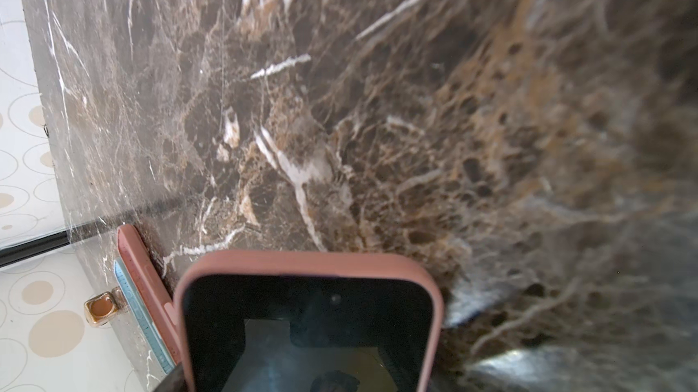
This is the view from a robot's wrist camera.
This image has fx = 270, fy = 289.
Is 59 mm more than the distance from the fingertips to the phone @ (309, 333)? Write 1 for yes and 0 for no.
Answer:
1
